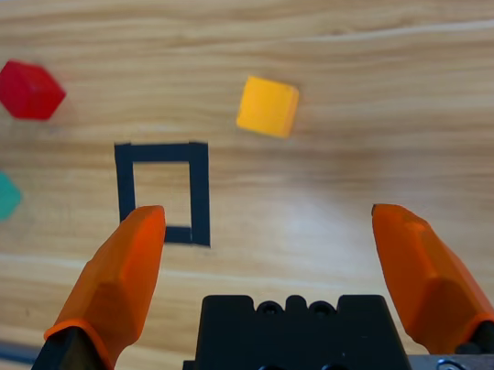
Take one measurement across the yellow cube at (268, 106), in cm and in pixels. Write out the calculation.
Real size: about 4.0 cm
Opposite edges: (262, 133), (274, 82)
Size in pixels = sqrt((274 - 262)^2 + (133 - 82)^2) = 52 px
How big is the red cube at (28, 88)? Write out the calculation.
Real size: about 5.9 cm
Opposite edges: (10, 115), (43, 69)
Size in pixels = sqrt((43 - 10)^2 + (115 - 69)^2) = 57 px
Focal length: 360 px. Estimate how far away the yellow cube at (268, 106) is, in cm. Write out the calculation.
Depth = focal length * real size / size in pixels = 360 * 4.0 / 52 = 27.7 cm
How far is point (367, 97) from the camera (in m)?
0.30
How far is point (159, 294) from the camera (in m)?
0.38
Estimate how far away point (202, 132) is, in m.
0.34
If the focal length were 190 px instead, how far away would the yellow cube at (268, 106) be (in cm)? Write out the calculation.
Depth = focal length * real size / size in pixels = 190 * 4.0 / 52 = 14.6 cm
